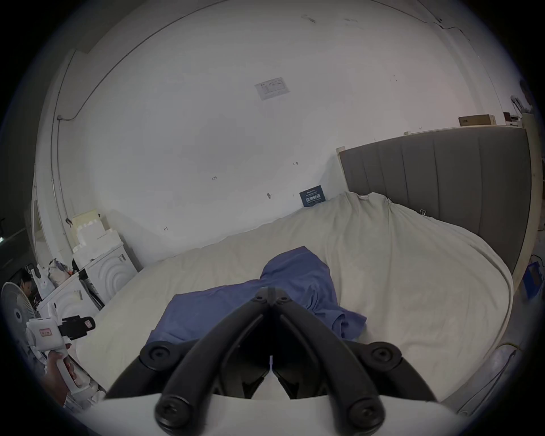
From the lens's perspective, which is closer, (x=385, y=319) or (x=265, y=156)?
(x=385, y=319)

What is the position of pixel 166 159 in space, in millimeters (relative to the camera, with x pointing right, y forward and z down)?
(-891, 1102, -495)

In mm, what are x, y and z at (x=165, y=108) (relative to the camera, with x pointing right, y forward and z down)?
(-930, 974, -955)

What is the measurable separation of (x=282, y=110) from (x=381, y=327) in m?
1.32

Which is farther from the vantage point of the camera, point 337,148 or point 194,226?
point 194,226

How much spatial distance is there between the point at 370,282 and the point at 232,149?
3.807 feet

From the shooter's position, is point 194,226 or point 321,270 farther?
point 194,226

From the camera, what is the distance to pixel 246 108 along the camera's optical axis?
102.5cm

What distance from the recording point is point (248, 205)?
1221 millimetres

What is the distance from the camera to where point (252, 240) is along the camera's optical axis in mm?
932

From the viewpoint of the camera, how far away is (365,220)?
0.58m

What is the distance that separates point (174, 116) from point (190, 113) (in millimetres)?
151

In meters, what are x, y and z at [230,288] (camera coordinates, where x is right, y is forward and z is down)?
(-0.150, 0.522, 0.249)

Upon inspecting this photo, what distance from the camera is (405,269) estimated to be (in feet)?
0.98

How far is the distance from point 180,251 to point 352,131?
1.81m

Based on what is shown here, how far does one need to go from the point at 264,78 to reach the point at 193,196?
1.11m

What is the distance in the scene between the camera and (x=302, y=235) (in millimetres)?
733

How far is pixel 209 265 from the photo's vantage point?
791 millimetres

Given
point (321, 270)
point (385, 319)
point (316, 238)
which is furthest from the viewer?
point (316, 238)

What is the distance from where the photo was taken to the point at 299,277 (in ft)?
1.48

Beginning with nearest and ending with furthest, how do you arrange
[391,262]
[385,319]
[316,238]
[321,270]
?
[385,319], [391,262], [321,270], [316,238]

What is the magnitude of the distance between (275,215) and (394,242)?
3.028ft

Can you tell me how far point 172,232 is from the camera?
4.156ft
